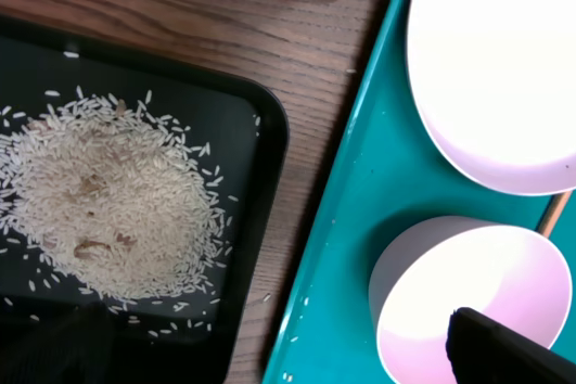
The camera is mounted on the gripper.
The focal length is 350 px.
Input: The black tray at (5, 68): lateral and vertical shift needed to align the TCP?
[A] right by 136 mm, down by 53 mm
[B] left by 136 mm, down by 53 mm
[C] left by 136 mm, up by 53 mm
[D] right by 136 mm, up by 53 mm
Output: [C]
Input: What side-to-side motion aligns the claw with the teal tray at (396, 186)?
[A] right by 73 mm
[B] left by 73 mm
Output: [A]
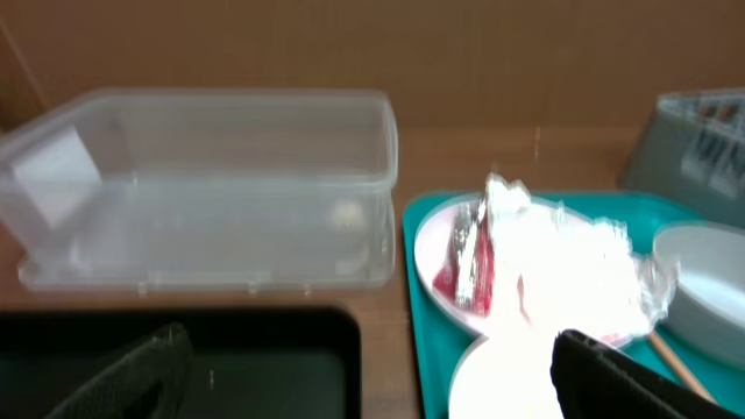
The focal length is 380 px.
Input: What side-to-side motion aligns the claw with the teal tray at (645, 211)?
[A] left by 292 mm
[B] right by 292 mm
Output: [B]
